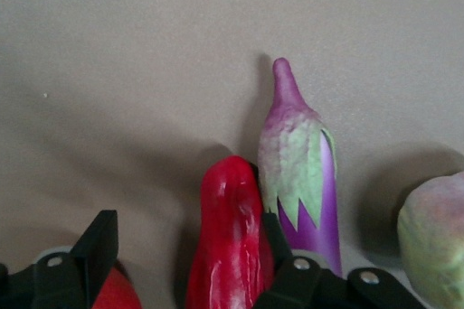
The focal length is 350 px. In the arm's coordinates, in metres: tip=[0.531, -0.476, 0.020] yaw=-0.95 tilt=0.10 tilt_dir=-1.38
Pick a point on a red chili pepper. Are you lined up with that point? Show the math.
Red chili pepper: pixel (230, 249)
Going straight down, the gripper lands at: (186, 217)
Error right in the image ≈ 0.020 m
Error up in the image ≈ -0.003 m
Image right, in the arm's axes = (cos(yaw), sin(yaw)) = (cos(-0.95), sin(-0.95)) = (0.582, -0.813)
Image up, in the arm's axes = (-sin(yaw), cos(yaw)) = (0.813, 0.582)
Move = error right × image right + error up × image up = 0.020 × (0.582, -0.813) + (-0.003) × (0.813, 0.582) = (0.009, -0.018) m
Goal = tip + move = (0.531, -0.476) + (0.009, -0.018) = (0.540, -0.494) m
Length of the move = √(0.009² + (-0.018)²) = 0.02012 m
Lined up (within 0.02 m)? 0.02012 ≥ 0.02, so no
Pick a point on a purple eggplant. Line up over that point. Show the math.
Purple eggplant: pixel (302, 169)
Going straight down, the gripper lands at: (186, 217)
Error right in the image ≈ 0.052 m
Error up in the image ≈ 0.034 m
Image right, in the arm's axes = (cos(yaw), sin(yaw)) = (cos(-0.95), sin(-0.95)) = (0.582, -0.813)
Image up, in the arm's axes = (-sin(yaw), cos(yaw)) = (0.813, 0.582)
Move = error right × image right + error up × image up = 0.052 × (0.582, -0.813) + 0.034 × (0.813, 0.582) = (0.058, -0.022) m
Goal = tip + move = (0.531, -0.476) + (0.058, -0.022) = (0.589, -0.498) m
Length of the move = √(0.058² + (-0.022)²) = 0.062 m
Lined up to begin with (within 0.02 m)? 0.062 ≥ 0.02, so no
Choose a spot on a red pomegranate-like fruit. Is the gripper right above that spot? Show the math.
Red pomegranate-like fruit: pixel (113, 302)
Going straight down, the gripper lands at: (186, 217)
Error right in the image ≈ -0.034 m
Error up in the image ≈ -0.021 m
Image right, in the arm's axes = (cos(yaw), sin(yaw)) = (cos(-0.95), sin(-0.95)) = (0.582, -0.813)
Image up, in the arm's axes = (-sin(yaw), cos(yaw)) = (0.813, 0.582)
Move = error right × image right + error up × image up = -0.034 × (0.582, -0.813) + (-0.021) × (0.813, 0.582) = (-0.037, 0.015) m
Goal = tip + move = (0.531, -0.476) + (-0.037, 0.015) = (0.494, -0.461) m
Length of the move = √((-0.037)² + 0.015²) = 0.040 m
Lined up (within 0.02 m)? 0.040 ≥ 0.02, so no
